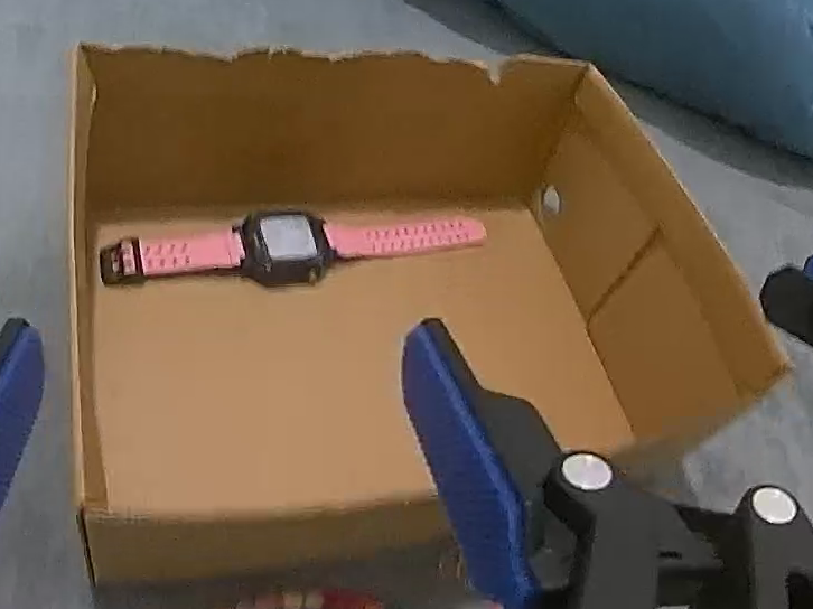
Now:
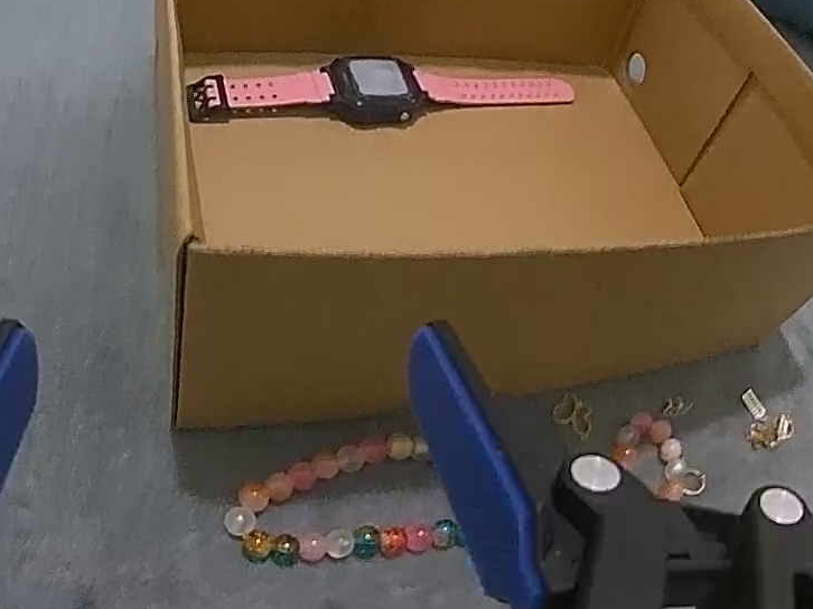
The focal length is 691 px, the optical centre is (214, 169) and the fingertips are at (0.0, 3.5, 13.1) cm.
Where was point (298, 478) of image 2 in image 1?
out of view
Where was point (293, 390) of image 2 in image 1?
[192, 569]
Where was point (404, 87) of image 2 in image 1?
[313, 247]
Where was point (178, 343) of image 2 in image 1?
[86, 546]
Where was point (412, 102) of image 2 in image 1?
[320, 261]
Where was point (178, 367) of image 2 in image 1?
[88, 555]
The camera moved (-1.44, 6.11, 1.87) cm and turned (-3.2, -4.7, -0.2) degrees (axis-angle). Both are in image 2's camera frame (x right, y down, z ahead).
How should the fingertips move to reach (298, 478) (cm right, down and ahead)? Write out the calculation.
In image 1: out of view, so can't triangulate
Depth ≈ 21.7 cm
Right of the camera ≈ 2.9 cm
Down from the camera ≈ 10.5 cm
Offset = (right, down, depth) - fingertips = (2.9, 10.5, 21.7) - (0.0, 3.5, 13.1) = (2.9, 7.0, 8.6) cm
Between the fingers? no
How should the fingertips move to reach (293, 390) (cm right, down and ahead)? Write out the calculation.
In image 1: (192, 569)
Lens distortion: too large to triangulate
Depth ≈ 20.9 cm
Right of the camera ≈ 2.5 cm
Down from the camera ≈ 7.0 cm
Offset = (right, down, depth) - fingertips = (2.5, 7.0, 20.9) - (0.0, 3.5, 13.1) = (2.5, 3.5, 7.8) cm
Between the fingers? no
